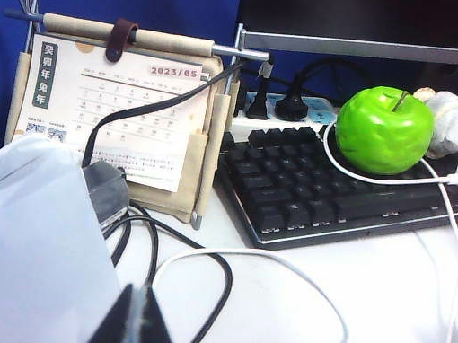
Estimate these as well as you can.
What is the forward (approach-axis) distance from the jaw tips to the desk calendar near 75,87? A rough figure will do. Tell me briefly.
Approximately 28 cm.
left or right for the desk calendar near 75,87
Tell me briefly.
Left.
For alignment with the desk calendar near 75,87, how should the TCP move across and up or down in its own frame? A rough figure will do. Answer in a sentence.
Move the gripper 9 cm left and 7 cm down.
